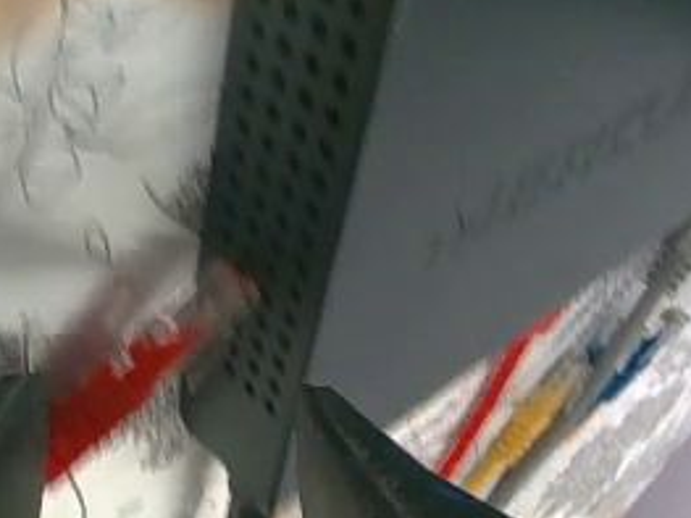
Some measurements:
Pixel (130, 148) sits 13.4 cm from the camera.
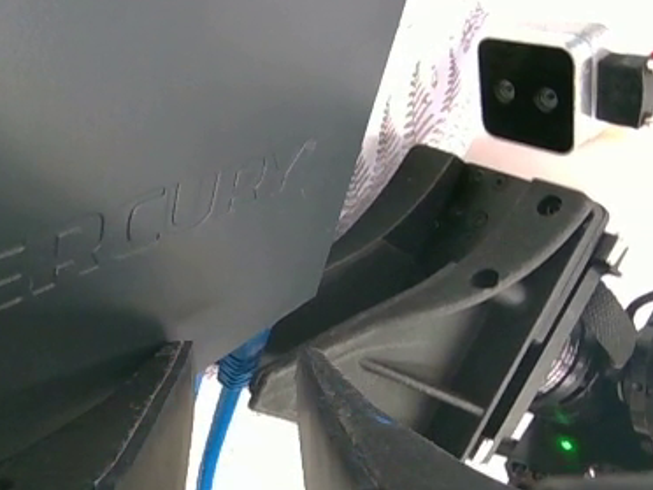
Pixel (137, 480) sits 7.6 cm from the camera.
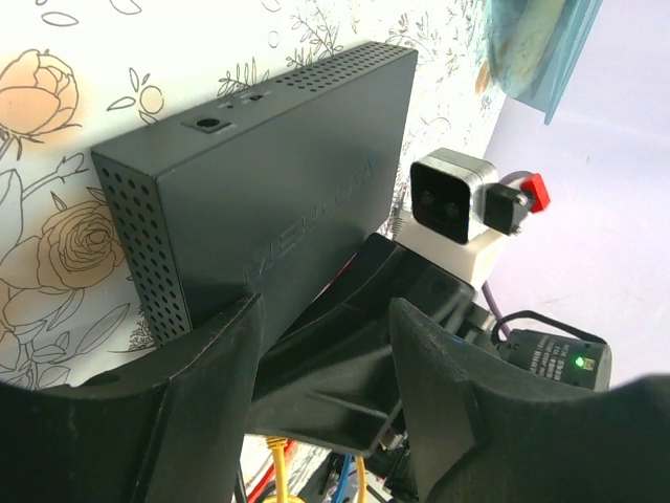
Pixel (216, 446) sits 9.6 cm from the camera.
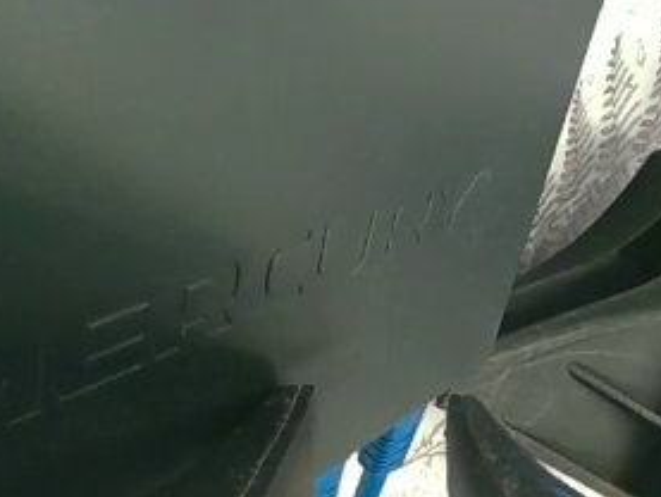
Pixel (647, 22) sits 26.4 cm from the camera.
